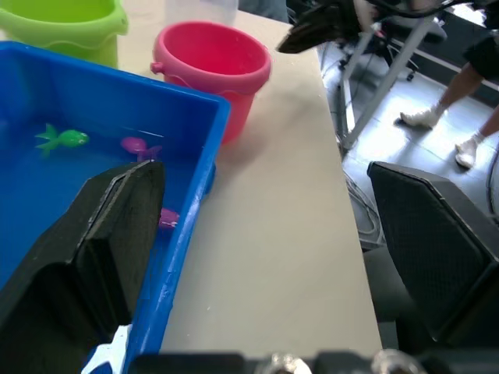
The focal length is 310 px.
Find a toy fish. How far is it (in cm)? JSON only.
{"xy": [136, 146], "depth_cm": 27.7}
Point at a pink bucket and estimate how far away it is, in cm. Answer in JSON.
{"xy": [210, 58], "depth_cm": 34.4}
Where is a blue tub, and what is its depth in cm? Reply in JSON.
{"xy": [47, 87], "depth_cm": 26.1}
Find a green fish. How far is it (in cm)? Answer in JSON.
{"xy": [72, 138], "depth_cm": 27.0}
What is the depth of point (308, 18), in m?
0.376
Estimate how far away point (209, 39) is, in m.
0.336
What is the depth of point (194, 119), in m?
0.272
